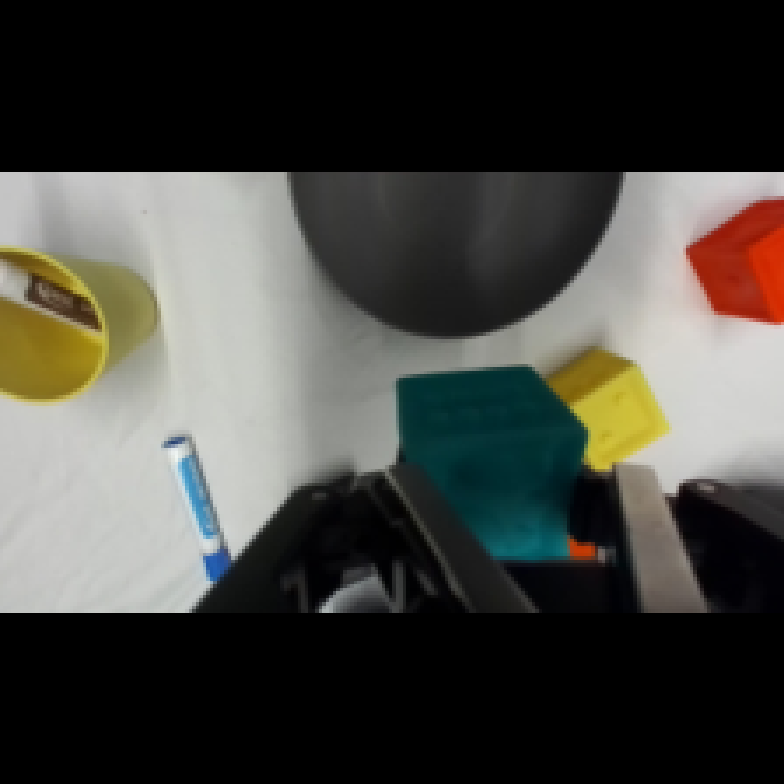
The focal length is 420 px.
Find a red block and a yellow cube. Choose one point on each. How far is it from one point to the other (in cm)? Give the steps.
Red block: pixel (743, 260), depth ≈ 25.9 cm
Yellow cube: pixel (610, 407), depth ≈ 28.0 cm
Offset across the image ≈ 11.5 cm
Depth offset = 28.0 - 25.9 = 2.1 cm
Straight-line distance = √(offset across the image² + depth offset²) = √(11.5² + 2.1²) = 11.7 cm
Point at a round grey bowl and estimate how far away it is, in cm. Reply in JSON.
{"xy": [456, 246], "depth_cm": 28.5}
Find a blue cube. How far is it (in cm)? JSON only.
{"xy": [488, 449], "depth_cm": 12.7}
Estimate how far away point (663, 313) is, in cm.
31.3
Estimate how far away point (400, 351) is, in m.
0.311
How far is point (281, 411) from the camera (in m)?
0.320
